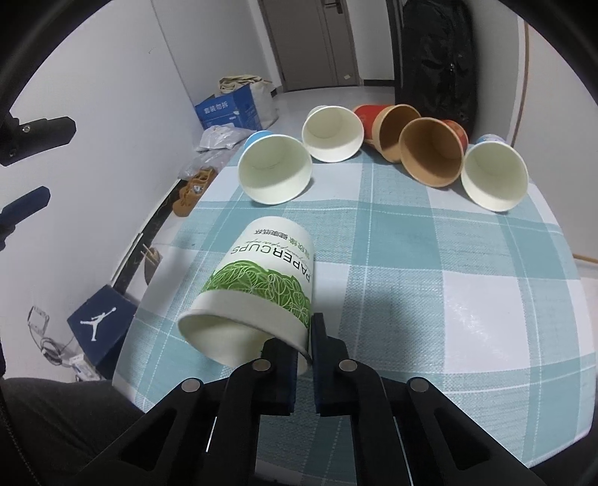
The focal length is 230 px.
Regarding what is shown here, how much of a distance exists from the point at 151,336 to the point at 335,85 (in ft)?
8.975

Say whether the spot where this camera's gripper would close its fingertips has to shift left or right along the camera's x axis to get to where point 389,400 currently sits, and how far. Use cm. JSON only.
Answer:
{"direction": "right", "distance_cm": 2.8}

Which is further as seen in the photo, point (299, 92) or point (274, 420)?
point (299, 92)

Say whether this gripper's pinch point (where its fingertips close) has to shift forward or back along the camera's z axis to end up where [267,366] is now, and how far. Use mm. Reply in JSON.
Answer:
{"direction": "back", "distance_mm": 53}

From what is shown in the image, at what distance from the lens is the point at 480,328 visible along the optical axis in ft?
0.387

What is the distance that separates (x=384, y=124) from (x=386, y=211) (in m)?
0.111

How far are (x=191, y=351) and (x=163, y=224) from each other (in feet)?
3.637

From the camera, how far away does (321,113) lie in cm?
22.4

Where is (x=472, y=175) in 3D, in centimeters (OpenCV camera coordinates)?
(16.9, -8.4, 17.6)

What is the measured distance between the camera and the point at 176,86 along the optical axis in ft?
2.914

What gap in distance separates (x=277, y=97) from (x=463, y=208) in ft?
8.492

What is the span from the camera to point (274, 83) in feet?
6.694

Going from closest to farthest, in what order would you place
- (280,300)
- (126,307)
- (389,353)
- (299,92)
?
(280,300), (389,353), (126,307), (299,92)

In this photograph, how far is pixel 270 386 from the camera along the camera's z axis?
6.9cm

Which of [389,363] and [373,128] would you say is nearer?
[389,363]

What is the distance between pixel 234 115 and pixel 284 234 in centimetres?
134.4

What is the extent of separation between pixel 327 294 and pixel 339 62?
104.28 inches

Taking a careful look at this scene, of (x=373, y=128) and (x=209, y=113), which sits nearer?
(x=373, y=128)

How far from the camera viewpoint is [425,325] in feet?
0.432

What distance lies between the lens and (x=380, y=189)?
21.8 cm

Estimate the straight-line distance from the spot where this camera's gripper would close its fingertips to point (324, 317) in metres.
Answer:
0.025

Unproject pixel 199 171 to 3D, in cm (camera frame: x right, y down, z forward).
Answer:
(-54.8, -45.9, 105.2)

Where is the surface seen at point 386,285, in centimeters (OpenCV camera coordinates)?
(5.8, 1.9, 15.5)

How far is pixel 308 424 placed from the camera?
110 mm

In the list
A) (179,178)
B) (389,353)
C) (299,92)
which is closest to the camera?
(389,353)

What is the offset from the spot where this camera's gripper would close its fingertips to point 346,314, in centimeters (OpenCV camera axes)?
(2.7, 0.0, 2.0)

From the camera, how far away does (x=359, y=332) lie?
0.140 metres
